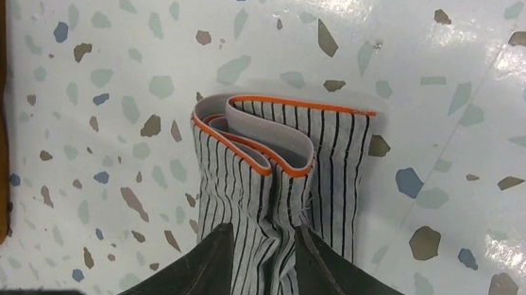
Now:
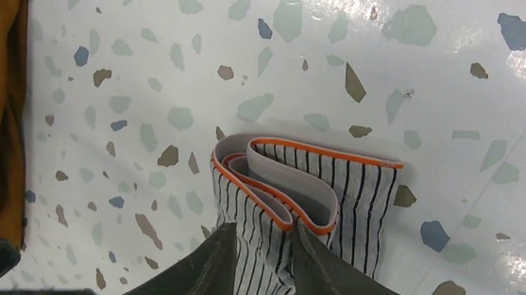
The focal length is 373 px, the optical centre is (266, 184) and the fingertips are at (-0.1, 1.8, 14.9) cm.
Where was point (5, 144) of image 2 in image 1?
out of view
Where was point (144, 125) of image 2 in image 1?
[125, 97]
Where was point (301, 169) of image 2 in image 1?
[278, 121]
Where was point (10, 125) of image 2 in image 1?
out of view
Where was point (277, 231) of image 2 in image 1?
[256, 177]
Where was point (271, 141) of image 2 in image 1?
[249, 98]
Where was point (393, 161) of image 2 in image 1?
[365, 109]
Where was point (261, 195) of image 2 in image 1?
[240, 146]
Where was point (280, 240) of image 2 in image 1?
[260, 185]
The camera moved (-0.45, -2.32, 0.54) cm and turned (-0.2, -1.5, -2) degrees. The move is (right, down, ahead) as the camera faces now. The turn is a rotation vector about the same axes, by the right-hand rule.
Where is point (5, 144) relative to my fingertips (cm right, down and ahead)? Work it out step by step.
In image 1: out of view, so can't triangulate
Estimated depth ≈ 29.3 cm
Right of the camera ≈ -20.8 cm
Down from the camera ≈ -3.2 cm
From the fingertips = (right, down, depth) - fingertips = (-20.8, -3.2, 29.3) - (-0.1, 1.8, 14.9) = (-20.7, -5.0, 14.4) cm
Would closing now pinch that exact spot? no
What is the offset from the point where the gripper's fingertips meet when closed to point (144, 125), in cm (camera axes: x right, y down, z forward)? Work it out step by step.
In image 1: (125, 97)
Lens distortion: small
Without the rotation = (125, 97) rotated by (0.2, 1.5, 2) degrees = (139, 92)
Shift in y = 92 - 125 = -33 px
Pixels from centre = 92 - 184 = -92 px
Depth = (focal length · move down - pixels from centre · move ahead) / shift = (373 · (-2.32) - (-92) · 0.54) / (-33) = (-865.36 - (-49.68)) / (-33) = -815.68 / (-33) = 24.7 cm
Right of the camera = (x - centre x) · depth / focal length = (144 - 266) · 24.7 / 373 = -8.1 cm
Down from the camera = (y - centre y) · depth / focal length = (125 - 184) · 24.7 / 373 = -3.9 cm
From the fingertips = (right, down, depth) - fingertips = (-8.1, -3.9, 24.7) - (-0.1, 1.8, 14.9) = (-8.0, -5.7, 9.8) cm
Would closing now pinch that exact spot? no
